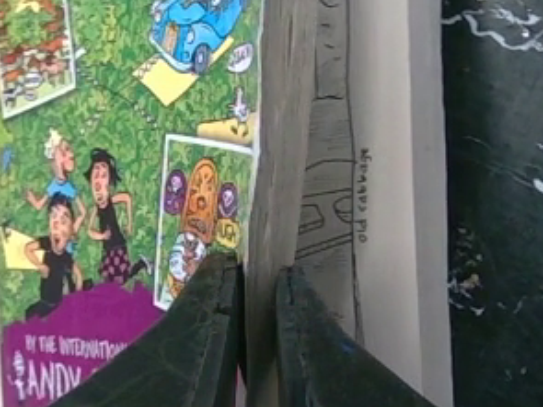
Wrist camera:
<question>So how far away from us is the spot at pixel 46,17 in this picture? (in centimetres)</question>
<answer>19.8</answer>
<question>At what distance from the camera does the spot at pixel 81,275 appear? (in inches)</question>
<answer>7.6</answer>
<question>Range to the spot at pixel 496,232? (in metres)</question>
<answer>0.250</answer>
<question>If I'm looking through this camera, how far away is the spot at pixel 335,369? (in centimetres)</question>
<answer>9.1</answer>
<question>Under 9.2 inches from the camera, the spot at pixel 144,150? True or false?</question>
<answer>True.</answer>
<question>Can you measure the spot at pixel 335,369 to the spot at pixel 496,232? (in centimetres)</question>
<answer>17.2</answer>
